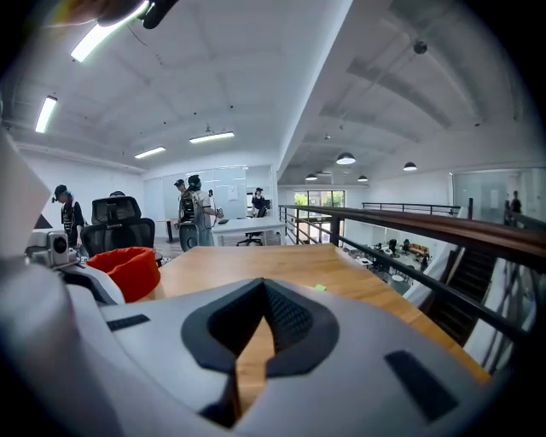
(1) Taking depth into account, what's the distance between the point at 245,117 and the point at 345,107?
Solution: 264 cm
(2) Of the point at 345,107 and the point at 366,215, which is a longer way from the camera?
Solution: the point at 345,107
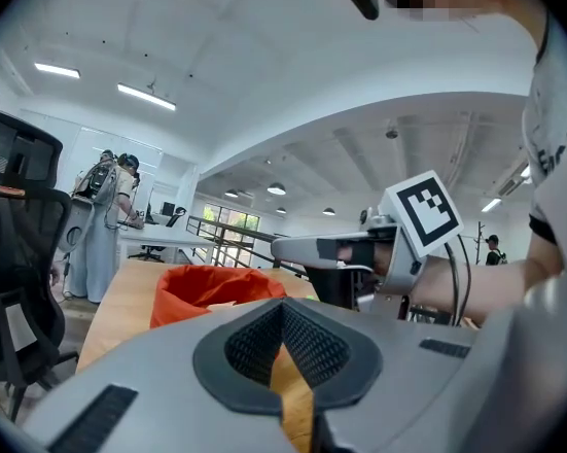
(3) Taking depth into account, what's the distance between the point at 197,278 and the container located at 212,286?
Solution: 4 cm
(4) Of the point at 414,149 and the container located at 212,286, which is a longer way from the camera?
Solution: the point at 414,149
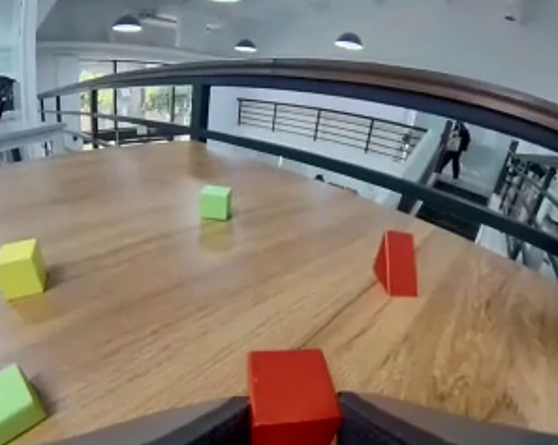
(5) Taking depth into account, what's the distance between the point at 301,254 and the red cube located at 292,402?
Solution: 19 cm
(6) Of the red cube located at 292,402 and the point at 404,359, which is a longer way from the camera?
Solution: the point at 404,359
